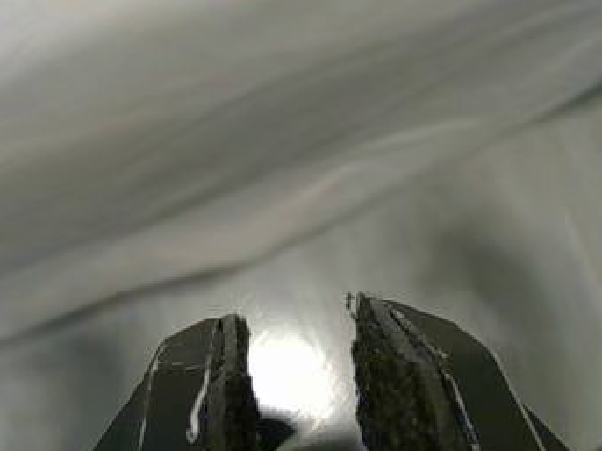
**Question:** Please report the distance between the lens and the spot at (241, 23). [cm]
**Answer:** 23.5 cm

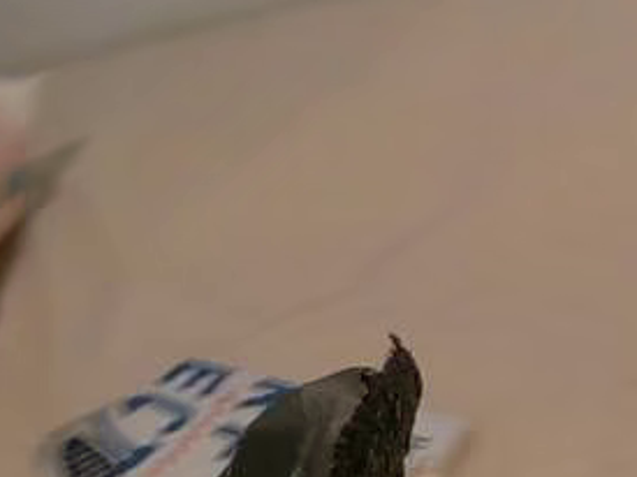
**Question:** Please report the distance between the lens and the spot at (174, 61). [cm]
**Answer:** 98.2 cm

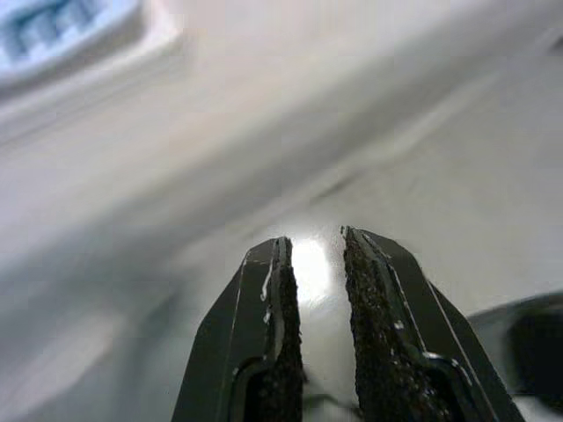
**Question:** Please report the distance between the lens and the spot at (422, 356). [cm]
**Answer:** 6.0 cm

